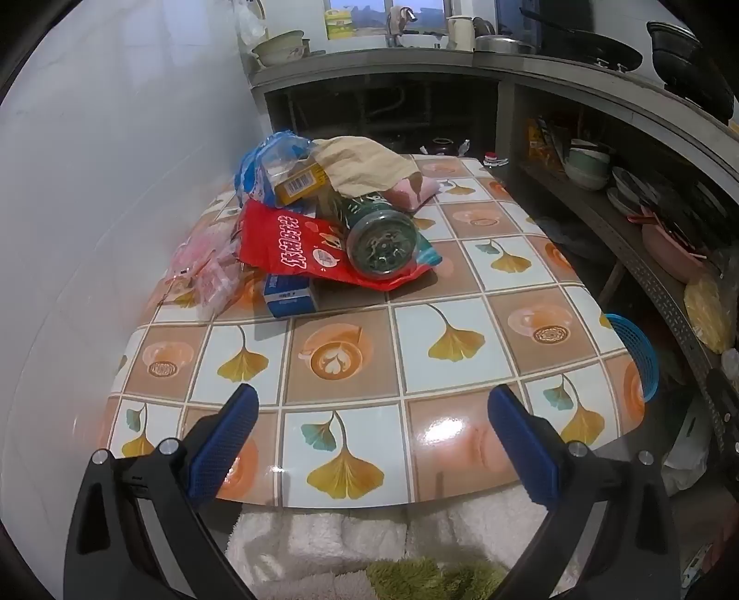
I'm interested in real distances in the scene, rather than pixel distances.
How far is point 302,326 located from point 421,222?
0.709 ft

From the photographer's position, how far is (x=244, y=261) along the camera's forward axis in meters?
0.205

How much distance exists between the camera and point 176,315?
286 millimetres

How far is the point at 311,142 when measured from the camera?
0.997 feet

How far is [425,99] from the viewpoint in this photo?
43.94 inches

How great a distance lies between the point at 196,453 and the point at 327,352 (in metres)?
0.181

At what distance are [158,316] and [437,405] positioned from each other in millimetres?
333

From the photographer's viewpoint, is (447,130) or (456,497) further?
(447,130)

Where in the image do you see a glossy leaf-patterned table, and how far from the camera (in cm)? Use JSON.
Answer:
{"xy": [462, 296], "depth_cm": 27.1}

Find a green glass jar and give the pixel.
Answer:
[381,243]

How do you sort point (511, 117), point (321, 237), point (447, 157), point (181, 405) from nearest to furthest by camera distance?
point (181, 405), point (321, 237), point (447, 157), point (511, 117)

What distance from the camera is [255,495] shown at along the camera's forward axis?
163 mm

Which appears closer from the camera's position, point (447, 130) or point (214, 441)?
point (214, 441)

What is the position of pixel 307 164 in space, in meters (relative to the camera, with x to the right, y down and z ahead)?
(-0.076, -0.180, 0.312)

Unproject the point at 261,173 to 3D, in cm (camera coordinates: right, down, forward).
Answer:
(-13.1, -16.8, 30.1)

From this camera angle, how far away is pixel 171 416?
0.201 m

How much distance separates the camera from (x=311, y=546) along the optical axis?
0.151m

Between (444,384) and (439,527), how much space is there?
0.111m

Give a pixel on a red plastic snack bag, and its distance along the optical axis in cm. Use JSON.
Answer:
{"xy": [287, 245], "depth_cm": 26.4}

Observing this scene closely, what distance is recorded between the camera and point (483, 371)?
213 mm
